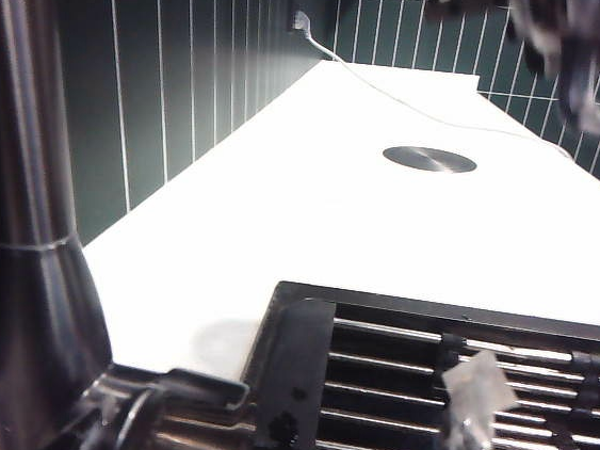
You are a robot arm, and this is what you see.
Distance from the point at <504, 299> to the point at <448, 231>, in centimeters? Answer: 14.7
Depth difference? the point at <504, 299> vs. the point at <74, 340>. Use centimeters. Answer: 27.5
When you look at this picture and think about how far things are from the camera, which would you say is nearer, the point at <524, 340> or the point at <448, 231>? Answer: point at <524, 340>
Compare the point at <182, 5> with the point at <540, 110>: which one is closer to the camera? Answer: point at <182, 5>
